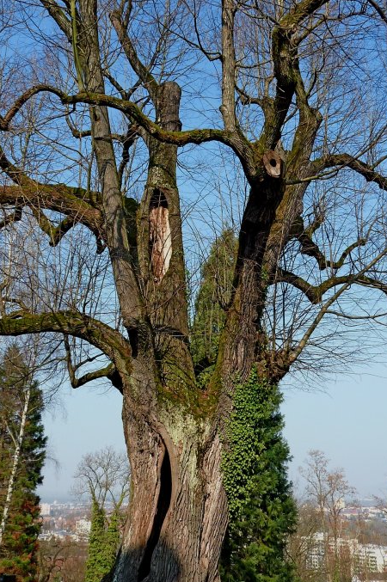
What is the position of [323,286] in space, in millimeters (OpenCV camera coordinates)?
(2076, -73, 10835)

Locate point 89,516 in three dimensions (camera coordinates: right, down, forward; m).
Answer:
(-5.45, 11.81, 36.58)

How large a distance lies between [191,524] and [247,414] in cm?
172

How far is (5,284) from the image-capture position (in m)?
9.99

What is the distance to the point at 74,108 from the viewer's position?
27.4 ft

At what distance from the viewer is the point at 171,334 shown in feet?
33.5

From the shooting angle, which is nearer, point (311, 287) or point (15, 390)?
point (311, 287)

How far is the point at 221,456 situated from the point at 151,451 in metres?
1.00

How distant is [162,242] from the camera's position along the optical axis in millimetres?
11137

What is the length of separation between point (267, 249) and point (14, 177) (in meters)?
3.89

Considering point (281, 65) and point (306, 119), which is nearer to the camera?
point (281, 65)

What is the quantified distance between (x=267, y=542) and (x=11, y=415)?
1271 centimetres

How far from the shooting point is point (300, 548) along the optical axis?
28507mm

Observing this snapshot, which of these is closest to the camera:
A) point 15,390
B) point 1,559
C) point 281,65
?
point 281,65

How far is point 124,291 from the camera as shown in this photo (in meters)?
9.90

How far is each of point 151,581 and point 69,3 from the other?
27.7 ft

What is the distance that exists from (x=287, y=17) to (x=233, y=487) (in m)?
6.33

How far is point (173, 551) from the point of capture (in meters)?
9.05

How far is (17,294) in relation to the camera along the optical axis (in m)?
10.7

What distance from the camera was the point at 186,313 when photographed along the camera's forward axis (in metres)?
10.6

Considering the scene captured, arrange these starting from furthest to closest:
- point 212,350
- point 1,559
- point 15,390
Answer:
point 1,559 → point 15,390 → point 212,350

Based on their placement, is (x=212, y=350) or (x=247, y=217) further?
(x=212, y=350)

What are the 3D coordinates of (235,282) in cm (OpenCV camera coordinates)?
(63, -13, 1025)
